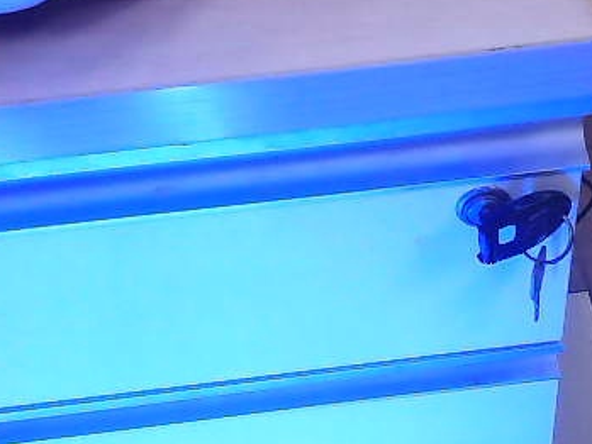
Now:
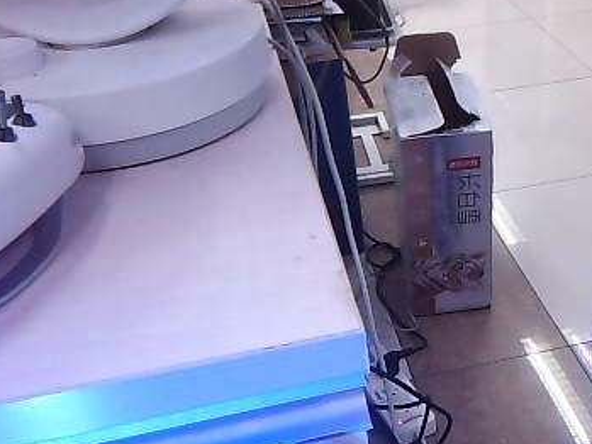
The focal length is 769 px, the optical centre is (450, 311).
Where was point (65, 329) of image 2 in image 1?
[253, 8]
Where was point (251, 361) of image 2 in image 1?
[473, 65]
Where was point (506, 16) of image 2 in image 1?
out of view
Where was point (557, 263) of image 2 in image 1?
out of view
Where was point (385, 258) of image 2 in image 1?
hidden
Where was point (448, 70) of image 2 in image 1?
out of view
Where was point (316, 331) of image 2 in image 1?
[553, 33]
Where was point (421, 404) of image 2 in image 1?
hidden
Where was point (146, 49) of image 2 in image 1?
out of view
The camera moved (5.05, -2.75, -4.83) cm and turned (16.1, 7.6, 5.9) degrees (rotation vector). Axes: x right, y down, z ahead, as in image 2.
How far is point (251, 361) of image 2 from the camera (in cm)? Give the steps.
Match in image 1: (473, 65)
Lens distortion: small
Without the rotation = (473, 65) rotated by (-16.1, -7.6, -5.9) degrees = (358, 292)
Parallax in x = 358 - 251 = 107 px
Pixels from centre = 358 - 450 = -92 px
Depth = (focal length × move right - pixels from centre × move ahead) / parallax = (769 × 5.05 - (-92) × (-4.83)) / 107 = (3883.45 - 444.36) / 107 = 3439.09 / 107 = 32.1 cm
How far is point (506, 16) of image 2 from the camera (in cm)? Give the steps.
Match in image 1: out of view, so can't triangulate
Depth ≈ 306.9 cm
